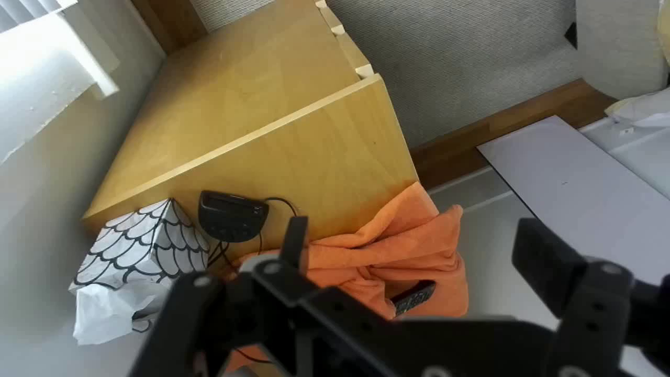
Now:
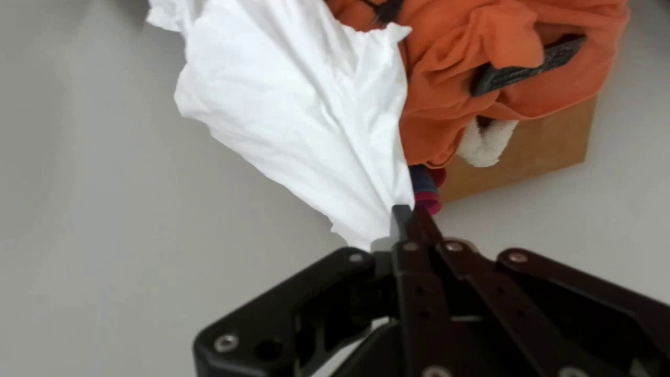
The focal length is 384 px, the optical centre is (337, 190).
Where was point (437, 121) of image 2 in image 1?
hidden
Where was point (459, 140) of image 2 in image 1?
hidden
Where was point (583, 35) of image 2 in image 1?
[433, 282]
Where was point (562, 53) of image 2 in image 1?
[418, 297]
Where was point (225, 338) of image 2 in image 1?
on the gripper
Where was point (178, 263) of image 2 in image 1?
out of view
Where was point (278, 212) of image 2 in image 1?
out of view
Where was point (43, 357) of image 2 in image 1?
out of view
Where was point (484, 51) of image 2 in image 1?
hidden
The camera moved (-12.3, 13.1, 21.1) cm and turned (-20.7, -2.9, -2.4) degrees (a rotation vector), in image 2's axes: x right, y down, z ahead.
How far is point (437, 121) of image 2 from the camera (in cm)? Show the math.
In image 1: hidden, so can't triangulate
Depth ≈ 56.4 cm
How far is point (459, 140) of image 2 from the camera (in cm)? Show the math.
In image 1: hidden, so can't triangulate
Depth ≈ 61.4 cm
